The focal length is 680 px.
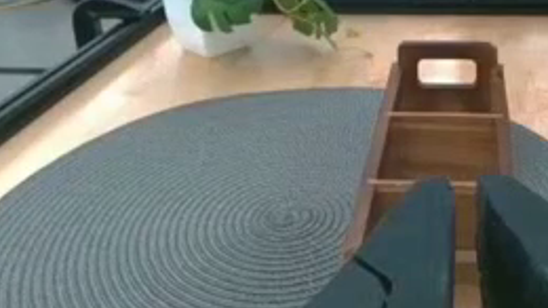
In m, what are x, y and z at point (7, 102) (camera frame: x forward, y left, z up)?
(0.602, 0.214, 0.045)

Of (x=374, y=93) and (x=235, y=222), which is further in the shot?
(x=374, y=93)

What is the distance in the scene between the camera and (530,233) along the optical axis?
80 millimetres

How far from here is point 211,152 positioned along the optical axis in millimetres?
511

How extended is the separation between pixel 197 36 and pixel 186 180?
8.11 inches

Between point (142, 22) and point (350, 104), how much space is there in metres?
0.30

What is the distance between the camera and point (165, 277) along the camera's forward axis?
0.39m

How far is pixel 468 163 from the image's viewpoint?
0.40 m

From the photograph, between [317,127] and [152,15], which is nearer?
[317,127]

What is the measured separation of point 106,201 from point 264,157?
107mm

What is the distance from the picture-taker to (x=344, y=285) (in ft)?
0.23

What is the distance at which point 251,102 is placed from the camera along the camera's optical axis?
22.94 inches

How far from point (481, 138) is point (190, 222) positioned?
0.18 m

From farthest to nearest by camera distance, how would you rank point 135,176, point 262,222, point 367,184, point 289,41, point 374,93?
point 289,41, point 374,93, point 135,176, point 262,222, point 367,184

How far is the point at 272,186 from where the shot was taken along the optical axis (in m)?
0.46

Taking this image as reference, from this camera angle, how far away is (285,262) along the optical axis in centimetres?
39.1

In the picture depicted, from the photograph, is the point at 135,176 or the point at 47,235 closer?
the point at 47,235

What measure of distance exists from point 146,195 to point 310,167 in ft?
0.35

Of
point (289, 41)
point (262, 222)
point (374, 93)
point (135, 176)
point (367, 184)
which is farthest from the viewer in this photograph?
point (289, 41)

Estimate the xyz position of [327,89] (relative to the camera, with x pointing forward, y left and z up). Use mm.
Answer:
(588, -47, 55)

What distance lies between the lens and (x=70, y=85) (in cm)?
64.6

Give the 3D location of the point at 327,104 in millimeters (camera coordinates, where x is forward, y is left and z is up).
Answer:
(562, -45, 41)

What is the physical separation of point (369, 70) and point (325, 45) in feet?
0.28
